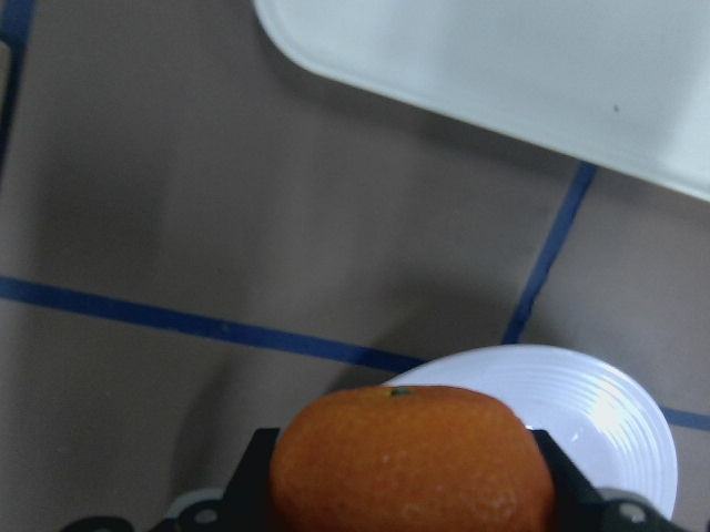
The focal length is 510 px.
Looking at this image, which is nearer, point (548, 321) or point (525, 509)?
point (525, 509)

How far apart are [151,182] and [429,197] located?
11.7cm

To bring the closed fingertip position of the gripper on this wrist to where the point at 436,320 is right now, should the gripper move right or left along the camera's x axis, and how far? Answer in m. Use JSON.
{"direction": "right", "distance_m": 0.025}

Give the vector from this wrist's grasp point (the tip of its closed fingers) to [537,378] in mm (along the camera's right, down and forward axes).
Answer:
(69, -7, 73)

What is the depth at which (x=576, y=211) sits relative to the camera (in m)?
0.248

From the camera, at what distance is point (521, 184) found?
23.8 centimetres

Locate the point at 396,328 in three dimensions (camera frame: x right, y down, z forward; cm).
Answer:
(1.8, 2.9, 24.5)

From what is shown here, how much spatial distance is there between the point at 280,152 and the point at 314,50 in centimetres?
4.2

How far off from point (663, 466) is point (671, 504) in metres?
0.028

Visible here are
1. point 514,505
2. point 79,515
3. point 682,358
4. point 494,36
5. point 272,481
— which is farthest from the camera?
point 682,358

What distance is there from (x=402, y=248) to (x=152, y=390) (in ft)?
0.422

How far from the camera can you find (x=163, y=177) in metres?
0.205

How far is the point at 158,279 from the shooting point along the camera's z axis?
216 mm

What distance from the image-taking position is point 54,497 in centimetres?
23.4

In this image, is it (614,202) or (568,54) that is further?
(614,202)

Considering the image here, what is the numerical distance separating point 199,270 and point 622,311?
0.214 m

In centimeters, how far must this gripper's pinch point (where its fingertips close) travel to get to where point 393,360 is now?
9.0

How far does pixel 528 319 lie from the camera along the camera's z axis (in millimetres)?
259

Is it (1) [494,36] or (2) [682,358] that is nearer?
(1) [494,36]

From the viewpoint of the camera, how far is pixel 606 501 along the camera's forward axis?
0.363ft

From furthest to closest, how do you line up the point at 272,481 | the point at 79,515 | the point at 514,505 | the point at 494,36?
the point at 79,515 > the point at 494,36 > the point at 272,481 > the point at 514,505

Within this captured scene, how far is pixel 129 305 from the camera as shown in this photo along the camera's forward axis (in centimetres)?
21.7

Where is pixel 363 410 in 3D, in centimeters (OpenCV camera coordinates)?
(0.1, 3.4, 12.1)

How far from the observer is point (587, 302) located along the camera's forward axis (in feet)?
0.866

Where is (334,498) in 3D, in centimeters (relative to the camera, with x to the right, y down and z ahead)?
(-0.5, 4.8, 10.8)

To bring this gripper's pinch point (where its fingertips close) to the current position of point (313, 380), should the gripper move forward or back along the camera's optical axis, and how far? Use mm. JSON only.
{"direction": "forward", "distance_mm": 84}

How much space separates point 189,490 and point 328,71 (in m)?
0.202
